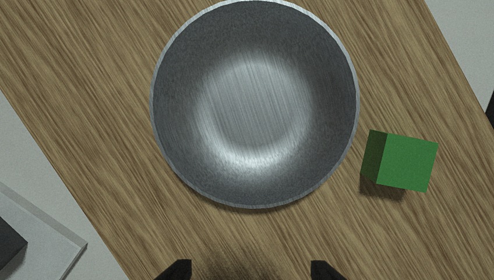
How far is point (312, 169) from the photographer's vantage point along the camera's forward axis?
0.934ft

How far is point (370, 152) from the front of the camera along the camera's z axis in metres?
0.288

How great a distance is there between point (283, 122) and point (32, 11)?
24.2 cm

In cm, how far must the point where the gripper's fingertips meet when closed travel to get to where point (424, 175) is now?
19.1

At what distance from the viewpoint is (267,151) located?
30.0 cm

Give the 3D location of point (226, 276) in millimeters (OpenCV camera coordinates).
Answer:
(-19, 130, 319)

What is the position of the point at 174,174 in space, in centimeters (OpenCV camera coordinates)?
(-6.7, 3.1, 30.9)

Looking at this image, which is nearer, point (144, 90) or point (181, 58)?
point (181, 58)

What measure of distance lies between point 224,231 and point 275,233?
4.7 cm

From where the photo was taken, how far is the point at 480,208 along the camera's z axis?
30.7 centimetres

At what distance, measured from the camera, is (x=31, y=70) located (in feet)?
0.985

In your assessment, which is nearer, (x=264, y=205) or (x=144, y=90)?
(x=264, y=205)

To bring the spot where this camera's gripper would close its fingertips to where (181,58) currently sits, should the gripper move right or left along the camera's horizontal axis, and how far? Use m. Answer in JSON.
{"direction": "left", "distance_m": 0.056}

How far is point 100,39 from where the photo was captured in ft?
0.971

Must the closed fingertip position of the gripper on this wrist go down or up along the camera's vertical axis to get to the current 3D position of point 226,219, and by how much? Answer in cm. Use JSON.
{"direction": "down", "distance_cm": 2.3}

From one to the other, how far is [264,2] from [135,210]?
216 millimetres

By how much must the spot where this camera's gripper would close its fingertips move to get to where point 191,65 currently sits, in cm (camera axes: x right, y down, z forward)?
(-4.9, -11.4, 15.1)

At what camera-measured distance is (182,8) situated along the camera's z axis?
292 mm

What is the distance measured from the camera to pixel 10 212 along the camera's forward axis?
1.034ft

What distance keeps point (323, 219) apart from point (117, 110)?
21.3cm

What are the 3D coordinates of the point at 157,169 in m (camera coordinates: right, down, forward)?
(-0.083, 0.028, 0.308)

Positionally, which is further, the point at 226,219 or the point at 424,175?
the point at 226,219

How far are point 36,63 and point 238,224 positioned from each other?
0.232 meters

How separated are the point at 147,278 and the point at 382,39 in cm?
30.8

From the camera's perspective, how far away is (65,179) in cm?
31.1
